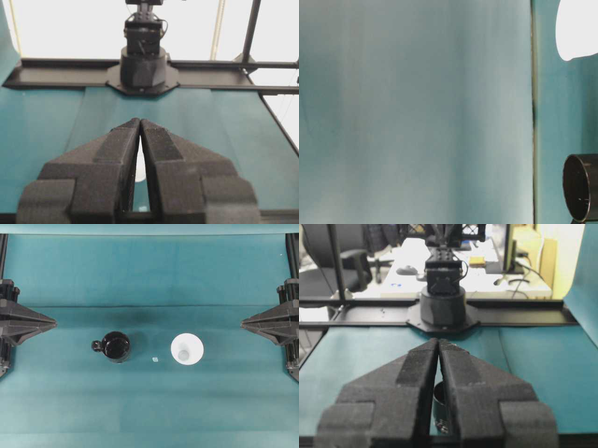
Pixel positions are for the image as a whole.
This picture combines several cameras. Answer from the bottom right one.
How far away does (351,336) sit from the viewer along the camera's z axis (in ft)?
2.242

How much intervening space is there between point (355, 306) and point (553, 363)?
0.532 meters

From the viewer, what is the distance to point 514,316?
0.738 metres

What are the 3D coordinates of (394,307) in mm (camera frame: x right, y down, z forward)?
(-141, -89, 828)

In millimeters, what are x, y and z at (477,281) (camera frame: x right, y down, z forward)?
(111, -211, 1099)

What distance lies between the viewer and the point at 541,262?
1789 mm

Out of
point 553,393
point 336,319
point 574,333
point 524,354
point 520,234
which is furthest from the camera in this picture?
point 520,234

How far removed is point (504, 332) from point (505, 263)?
56.1 centimetres

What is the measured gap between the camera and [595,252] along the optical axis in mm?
575

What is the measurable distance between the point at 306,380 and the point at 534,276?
0.957 m

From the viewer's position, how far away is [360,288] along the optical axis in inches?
64.50

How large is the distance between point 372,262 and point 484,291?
250.7cm

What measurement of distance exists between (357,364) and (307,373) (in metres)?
0.091

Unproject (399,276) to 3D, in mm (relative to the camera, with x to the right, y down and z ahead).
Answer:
(-173, -237, 1117)

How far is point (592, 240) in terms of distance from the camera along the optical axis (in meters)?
0.583

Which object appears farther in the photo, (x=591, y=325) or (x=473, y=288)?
(x=473, y=288)

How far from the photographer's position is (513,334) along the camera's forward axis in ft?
2.132

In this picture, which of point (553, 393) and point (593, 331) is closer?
point (553, 393)

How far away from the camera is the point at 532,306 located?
79.4 cm

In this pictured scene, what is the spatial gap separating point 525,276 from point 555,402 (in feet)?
2.658

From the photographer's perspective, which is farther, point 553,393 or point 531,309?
point 531,309

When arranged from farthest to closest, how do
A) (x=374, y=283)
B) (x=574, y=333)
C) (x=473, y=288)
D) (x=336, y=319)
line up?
(x=374, y=283) > (x=473, y=288) > (x=336, y=319) > (x=574, y=333)

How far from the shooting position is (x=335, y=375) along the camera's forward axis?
0.560 meters
